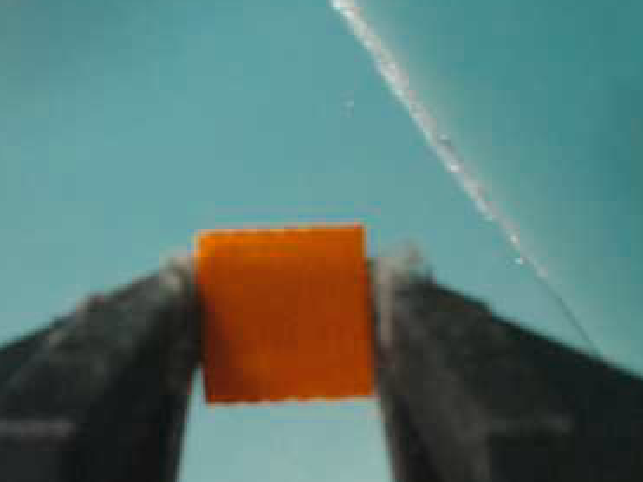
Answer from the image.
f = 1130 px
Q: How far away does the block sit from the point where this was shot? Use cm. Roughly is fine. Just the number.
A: 15
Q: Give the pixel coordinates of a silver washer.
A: not in view
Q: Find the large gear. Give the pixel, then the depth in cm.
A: no large gear visible
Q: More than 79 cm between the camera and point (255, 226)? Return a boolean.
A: false
